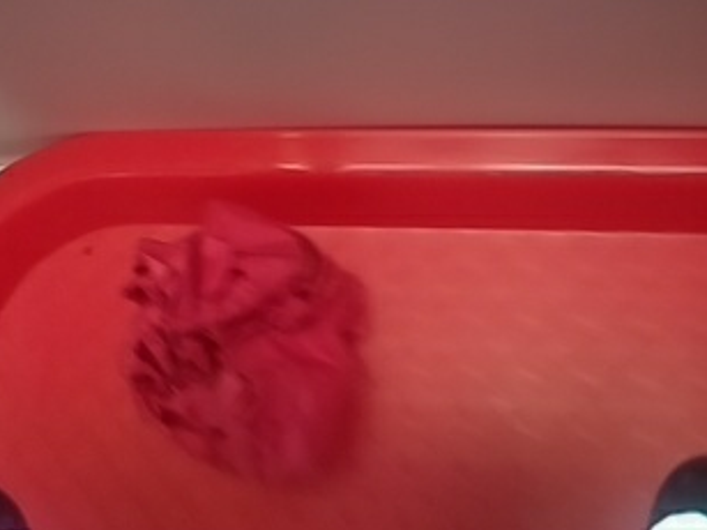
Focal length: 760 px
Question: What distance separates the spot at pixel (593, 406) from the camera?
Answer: Approximately 6.7 in.

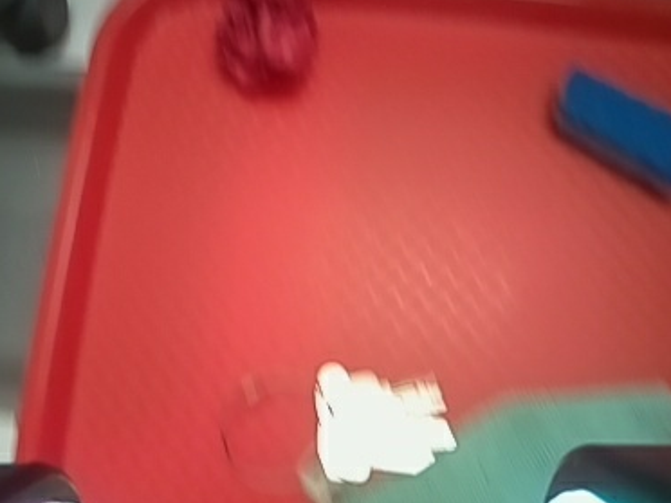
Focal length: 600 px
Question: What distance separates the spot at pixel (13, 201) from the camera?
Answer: Approximately 11.5 in.

